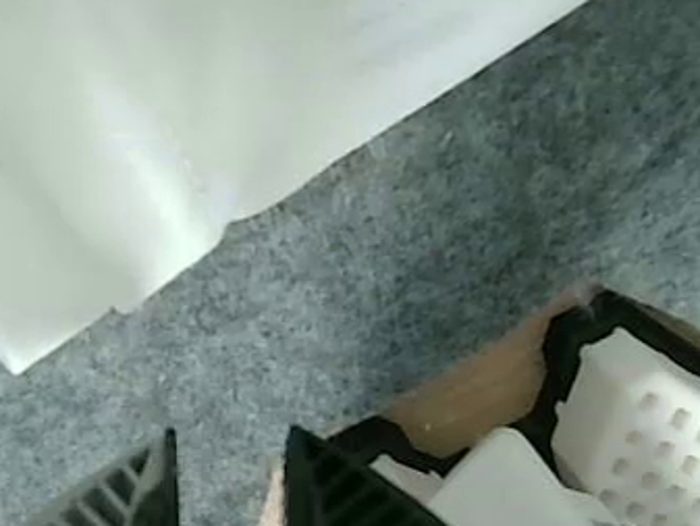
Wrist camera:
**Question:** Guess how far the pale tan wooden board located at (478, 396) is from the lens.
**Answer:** 20.7 centimeters.

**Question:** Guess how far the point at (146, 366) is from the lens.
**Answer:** 15.6 centimeters.

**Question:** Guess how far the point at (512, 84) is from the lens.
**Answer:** 15.8 centimeters.

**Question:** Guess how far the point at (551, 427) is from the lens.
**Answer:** 21.1 centimeters.

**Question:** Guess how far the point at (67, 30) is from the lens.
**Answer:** 12.3 centimeters.

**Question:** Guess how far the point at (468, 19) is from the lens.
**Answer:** 14.6 centimeters.

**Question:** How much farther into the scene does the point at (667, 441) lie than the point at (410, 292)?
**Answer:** 3.1 centimeters.

